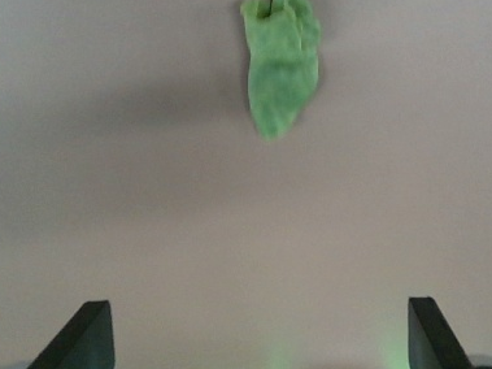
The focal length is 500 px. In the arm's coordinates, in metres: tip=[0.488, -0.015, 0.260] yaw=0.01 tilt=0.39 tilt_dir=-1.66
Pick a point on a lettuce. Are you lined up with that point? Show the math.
Lettuce: pixel (283, 60)
Spot straight below the gripper: (288, 48)
Error right in the image ≈ -0.004 m
Error up in the image ≈ -0.010 m
Image right, in the arm's axes = (cos(yaw), sin(yaw)) = (cos(0.01), sin(0.01)) = (1.000, 0.010)
Image up, in the arm's axes = (-sin(yaw), cos(yaw)) = (-0.010, 1.000)
Move = error right × image right + error up × image up = -0.004 × (1.000, 0.010) + (-0.010) × (-0.010, 1.000) = (-0.004, -0.010) m
Target = tip + move = (0.488, -0.015) + (-0.004, -0.010) = (0.484, -0.025) m
Distance to move = √((-0.004)² + (-0.010)²) = 0.011 m
Lined up (within 0.02 m)? 0.011 < 0.02, so yes
